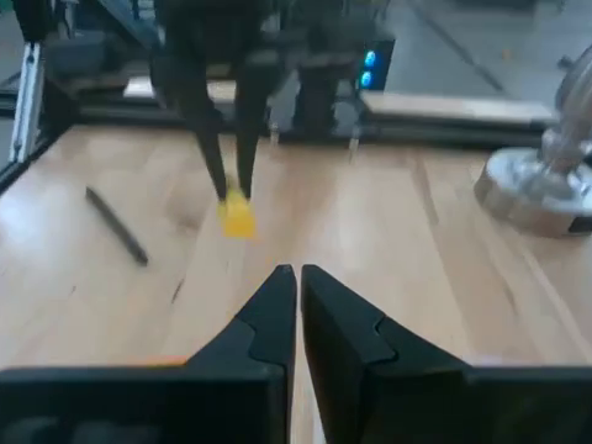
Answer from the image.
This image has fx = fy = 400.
<question>Camera distance of the surface at (x=440, y=321)? I need it in cm.</question>
<answer>That's 33.9 cm.</answer>
<question>Give the depth of the surface at (x=553, y=28) relative to the camera. I need it in cm.</question>
<answer>The depth is 445.6 cm.</answer>
<question>What's the camera's distance to the surface at (x=201, y=47)? I need it in cm.</question>
<answer>21.9 cm or so.</answer>
<question>What is the direct line distance between the surface at (x=559, y=148) and the surface at (x=201, y=47)? I need it in cm.</question>
<answer>It comes to 38.9 cm.</answer>
